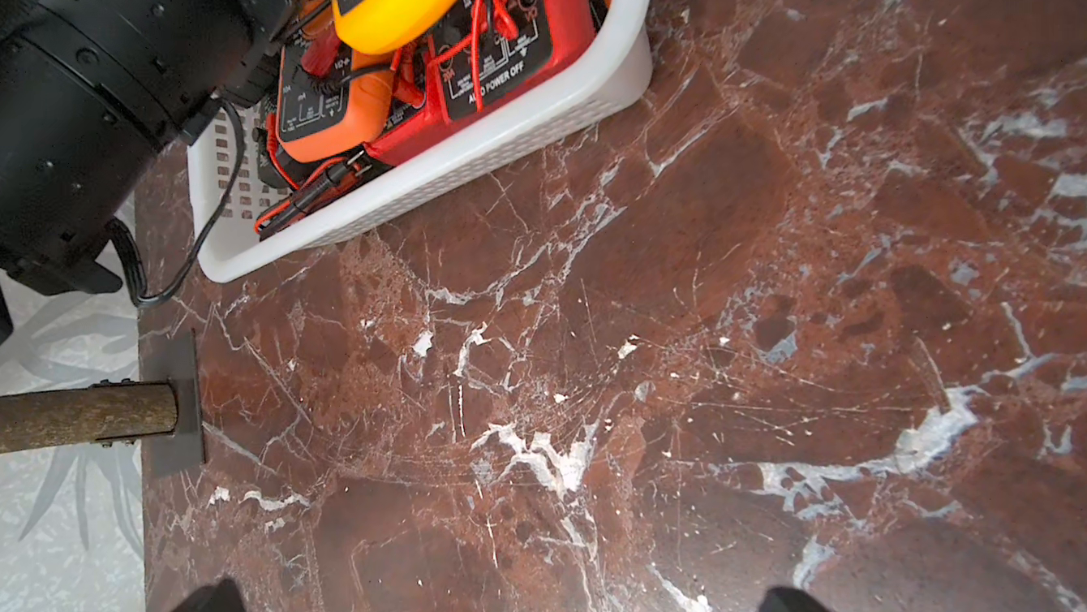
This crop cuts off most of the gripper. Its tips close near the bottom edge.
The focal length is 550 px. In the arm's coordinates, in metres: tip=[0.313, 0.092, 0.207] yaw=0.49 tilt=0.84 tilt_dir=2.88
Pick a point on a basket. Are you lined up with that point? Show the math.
Basket: at (607, 75)
Where the gripper would land if it went straight down: (775, 441)
Gap right in the image ≈ -0.029 m
Gap up in the image ≈ 0.132 m
Image right, in the arm's axes = (cos(yaw), sin(yaw)) = (cos(0.49), sin(0.49)) = (0.882, 0.471)
Image up, in the arm's axes = (-sin(yaw), cos(yaw)) = (-0.471, 0.882)
Move = gap right × image right + gap up × image up = -0.029 × (0.882, 0.471) + 0.132 × (-0.471, 0.882) = (-0.088, 0.103) m
Goal = tip + move = (0.313, 0.092) + (-0.088, 0.103) = (0.225, 0.195) m
Distance to move = √((-0.088)² + 0.103²) = 0.135 m
Lined up (within 0.02 m)? 0.135 ≥ 0.02, so no
